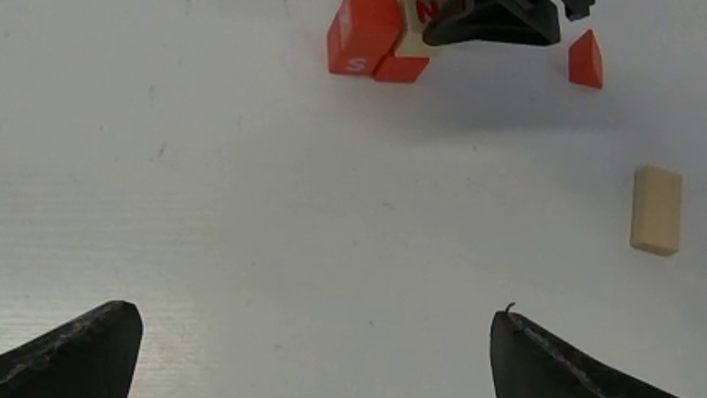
To reach the tan wooden block at [658, 185], the red block at [393, 70] would have to move horizontally in the image, toward the right.
Direction to move the gripper sideways, away from the red-orange block at [367, 23]: left.
In image terms, the vertical direction the tan wooden block at [658, 185] must move to reach the red block at [393, 70] is up.
In image terms, the vertical direction the red-orange block at [367, 23] must move to reach the tan wooden block at [658, 185] is down.
